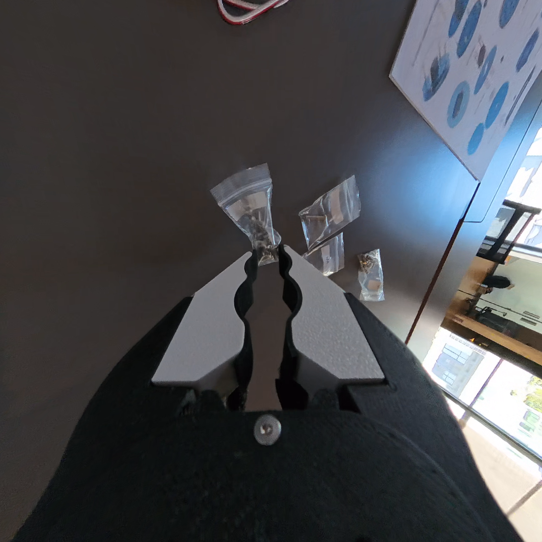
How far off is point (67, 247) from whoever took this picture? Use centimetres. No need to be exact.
About 11 cm.
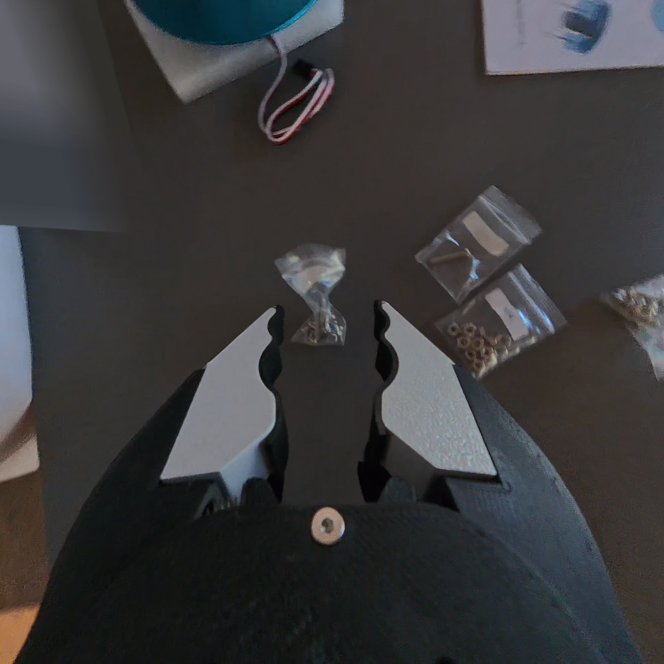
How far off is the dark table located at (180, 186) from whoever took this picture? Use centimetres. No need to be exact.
About 18 cm.
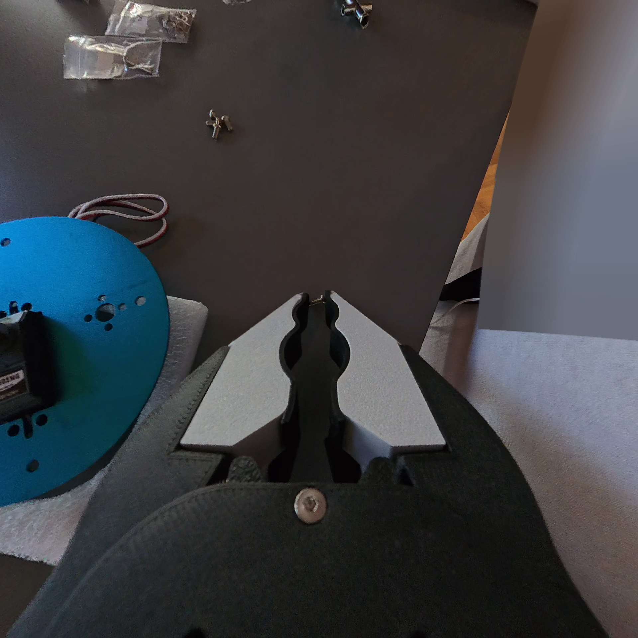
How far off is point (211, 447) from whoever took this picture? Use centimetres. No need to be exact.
About 6 cm.
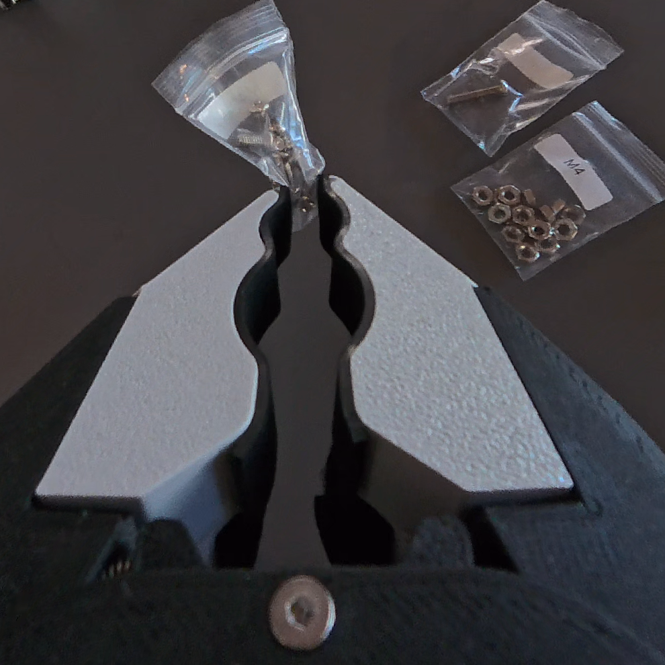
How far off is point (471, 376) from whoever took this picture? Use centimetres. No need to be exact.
About 8 cm.
